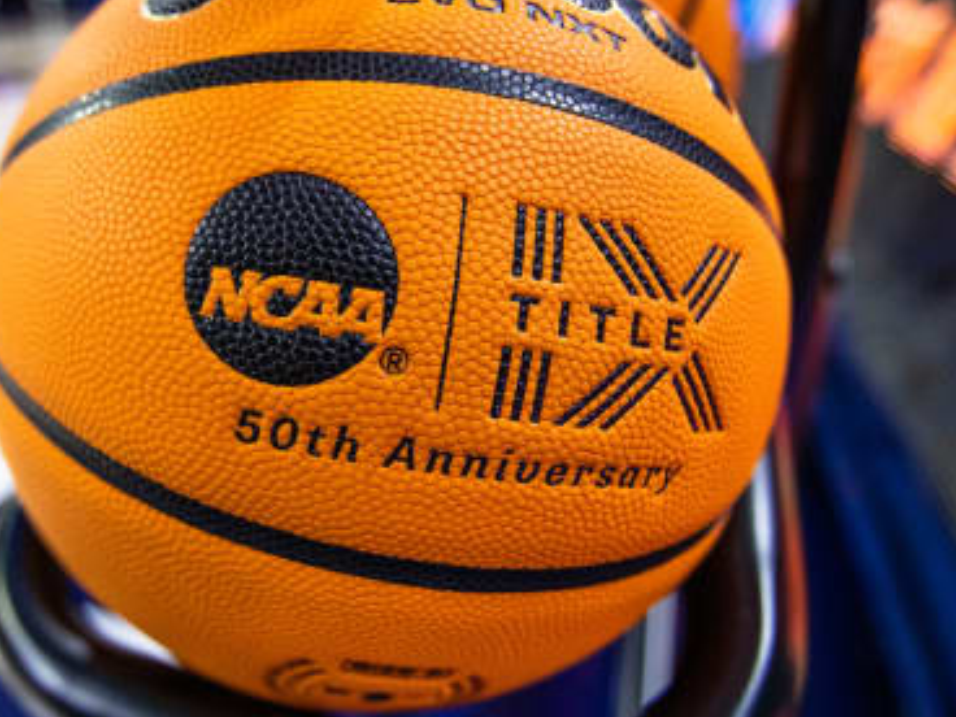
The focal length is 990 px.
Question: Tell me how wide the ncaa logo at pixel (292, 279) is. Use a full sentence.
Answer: Edge to edge, the ncaa logo at pixel (292, 279) spans 58 millimetres.

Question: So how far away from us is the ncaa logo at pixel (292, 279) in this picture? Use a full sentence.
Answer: Judging by eye, the ncaa logo at pixel (292, 279) is 267 millimetres from the camera.

